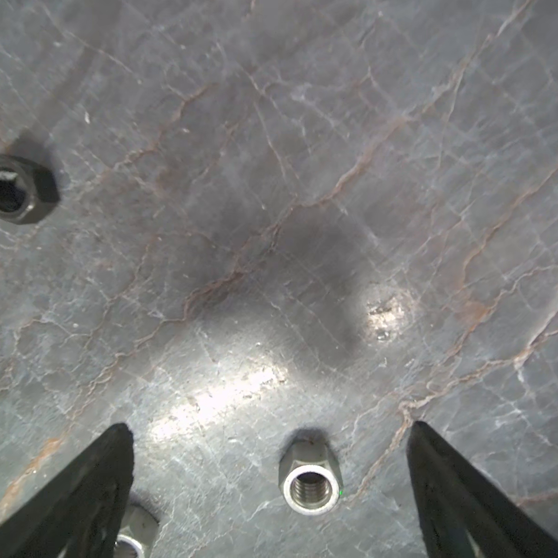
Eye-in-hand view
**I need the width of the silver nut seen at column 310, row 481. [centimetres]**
2.5 cm.

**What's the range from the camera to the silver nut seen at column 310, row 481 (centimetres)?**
13.4 cm.

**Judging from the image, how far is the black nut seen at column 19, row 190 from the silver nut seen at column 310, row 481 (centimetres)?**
15.8 cm.

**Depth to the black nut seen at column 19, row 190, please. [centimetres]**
11.4 cm.

